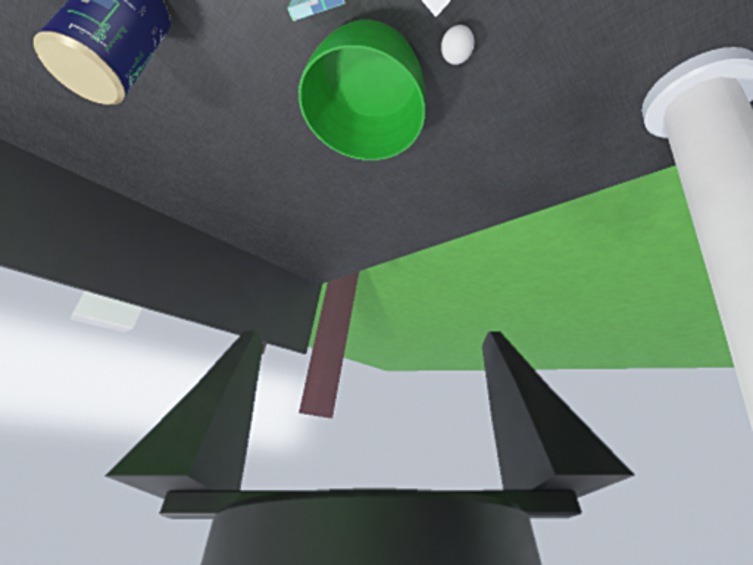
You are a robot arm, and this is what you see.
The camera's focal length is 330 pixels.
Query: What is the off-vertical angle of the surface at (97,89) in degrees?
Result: 90
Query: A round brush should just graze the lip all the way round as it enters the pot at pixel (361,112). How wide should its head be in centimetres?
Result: 13.4
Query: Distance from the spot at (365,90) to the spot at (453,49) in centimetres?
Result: 12.2
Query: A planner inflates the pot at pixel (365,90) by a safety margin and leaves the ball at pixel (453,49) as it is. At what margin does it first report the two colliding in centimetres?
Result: 2.5
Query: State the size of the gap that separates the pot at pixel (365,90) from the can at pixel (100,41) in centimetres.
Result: 15.3
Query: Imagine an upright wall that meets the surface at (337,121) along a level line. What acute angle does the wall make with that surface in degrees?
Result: 13
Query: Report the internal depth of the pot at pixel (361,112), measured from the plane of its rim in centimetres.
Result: 6.2
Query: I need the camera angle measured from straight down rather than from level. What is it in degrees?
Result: 66
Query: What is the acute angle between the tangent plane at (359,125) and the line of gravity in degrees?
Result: 16
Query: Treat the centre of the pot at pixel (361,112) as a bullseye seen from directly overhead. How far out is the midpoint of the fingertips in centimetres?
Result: 13.2
